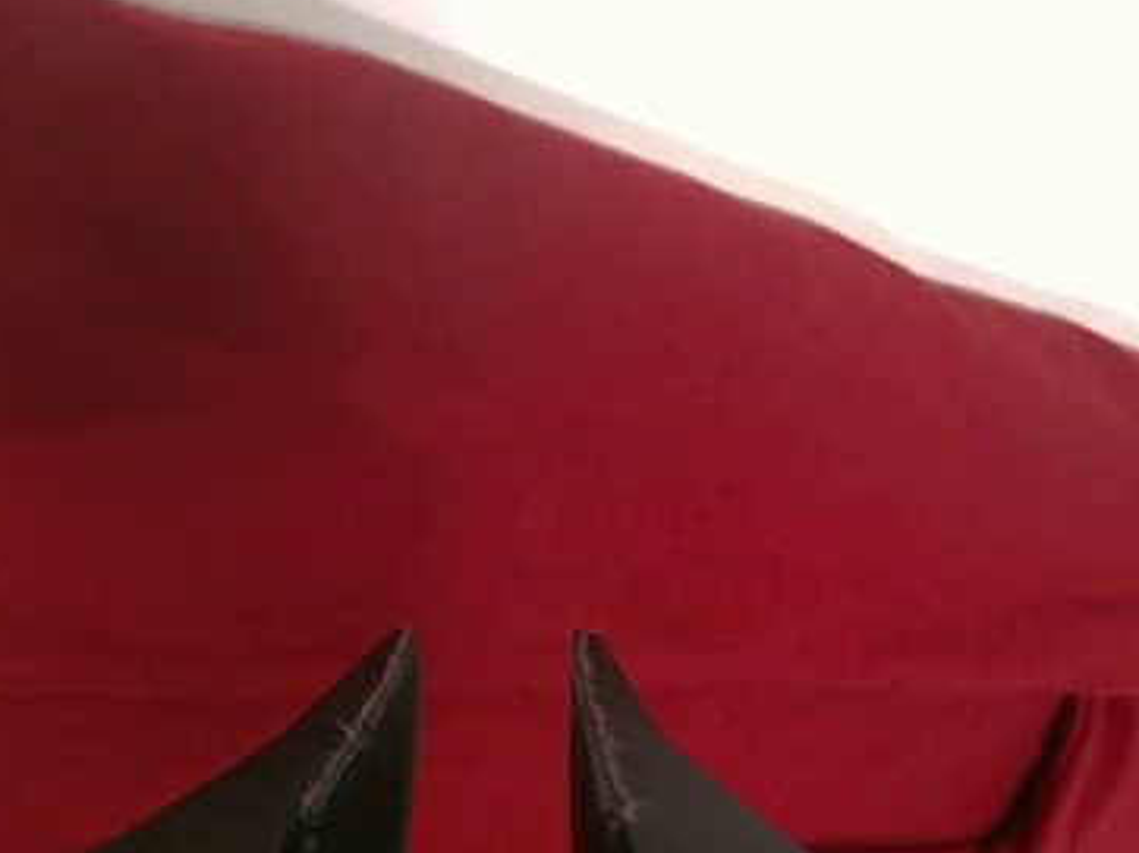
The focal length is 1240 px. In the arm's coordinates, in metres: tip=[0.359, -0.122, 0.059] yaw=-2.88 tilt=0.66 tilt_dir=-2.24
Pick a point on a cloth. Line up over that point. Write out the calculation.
Cloth: pixel (39, 360)
Going straight down, the gripper lands at: (348, 510)
Error right in the image ≈ -0.038 m
Error up in the image ≈ 0.031 m
Image right, in the arm's axes = (cos(yaw), sin(yaw)) = (cos(-2.88), sin(-2.88)) = (-0.966, -0.259)
Image up, in the arm's axes = (-sin(yaw), cos(yaw)) = (0.259, -0.966)
Move = error right × image right + error up × image up = -0.038 × (-0.966, -0.259) + 0.031 × (0.259, -0.966) = (0.045, -0.020) m
New position = tip + move = (0.359, -0.122) + (0.045, -0.020) = (0.404, -0.142) m
Length of the move = √(0.045² + (-0.020)²) = 0.049 m
Lined up to begin with (within 0.02 m)? 0.049 ≥ 0.02, so no
